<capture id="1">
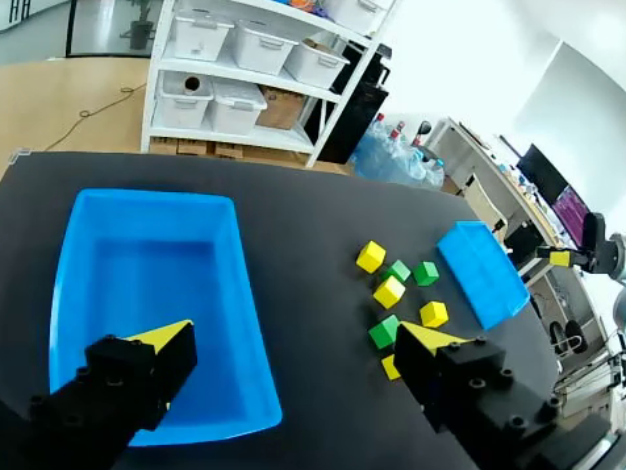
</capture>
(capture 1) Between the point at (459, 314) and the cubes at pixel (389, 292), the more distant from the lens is the point at (459, 314).
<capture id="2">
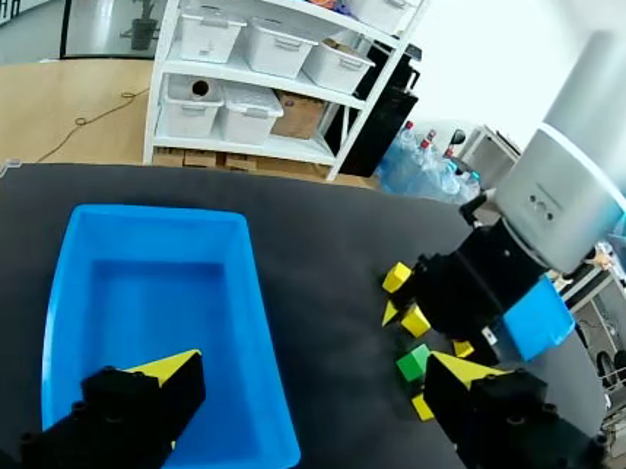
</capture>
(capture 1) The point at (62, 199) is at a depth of 24 centimeters.
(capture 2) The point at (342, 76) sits 143 centimeters from the camera.
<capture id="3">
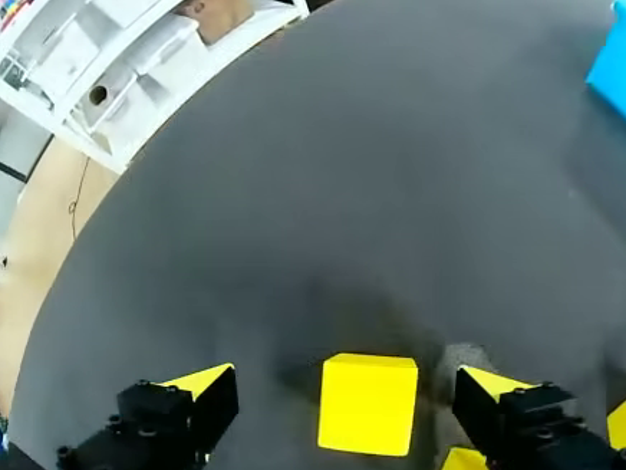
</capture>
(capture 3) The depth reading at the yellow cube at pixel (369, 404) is 8 centimeters.
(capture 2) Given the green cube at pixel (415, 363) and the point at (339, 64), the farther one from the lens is the point at (339, 64).
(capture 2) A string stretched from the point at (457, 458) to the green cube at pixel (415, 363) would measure 14 centimeters.
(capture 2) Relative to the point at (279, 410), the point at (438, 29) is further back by 165 centimeters.
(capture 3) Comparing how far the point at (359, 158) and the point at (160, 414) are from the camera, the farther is the point at (359, 158).
